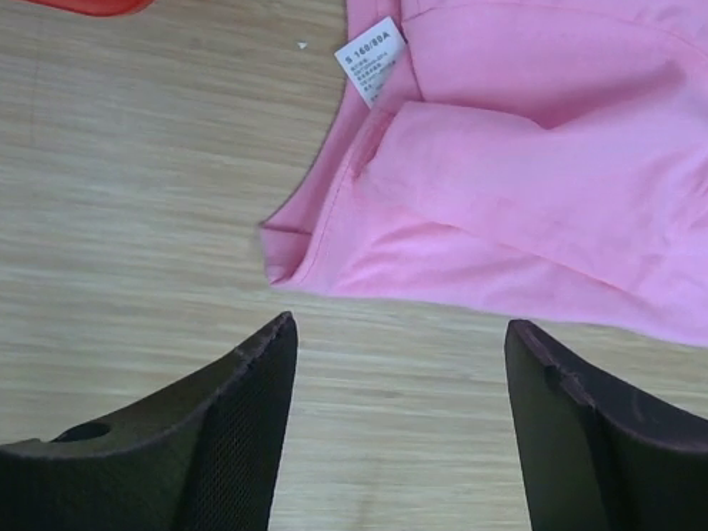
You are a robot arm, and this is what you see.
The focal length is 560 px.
**Question:** Are my finger tips less than 0.26 meters off from the small white tag @ 367,59?
**Answer:** Yes.

**Question:** Are my finger tips less than 0.1 meters off from the pink cloth @ 618,133?
**Answer:** No.

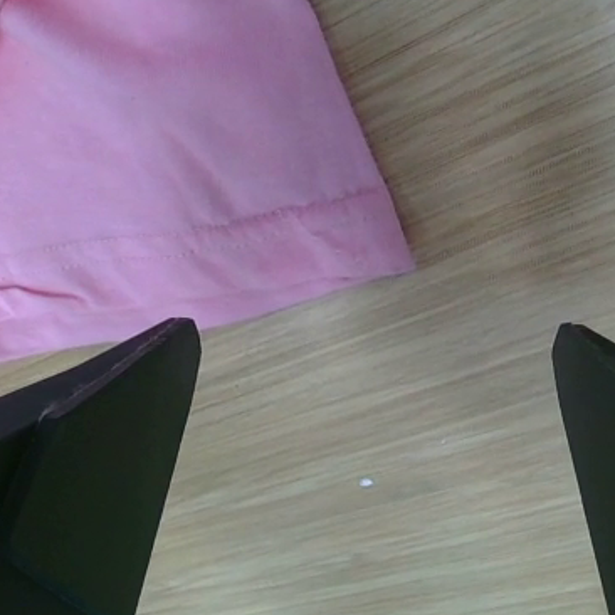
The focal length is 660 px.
**Question:** Are my finger tips less than 0.05 meters off from the pink cloth @ 101,131?
**Answer:** No.

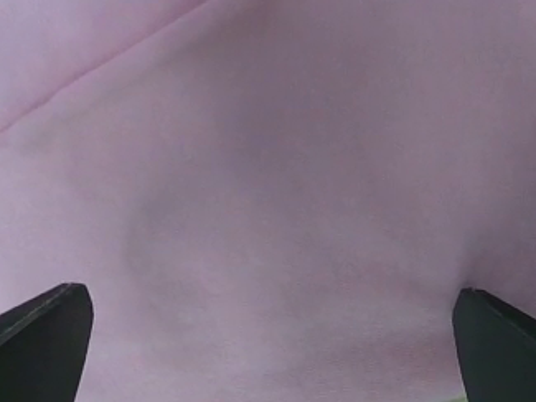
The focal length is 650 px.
**Question:** Are my finger tips less than 0.11 meters off from the pink cloth @ 279,88?
**Answer:** Yes.

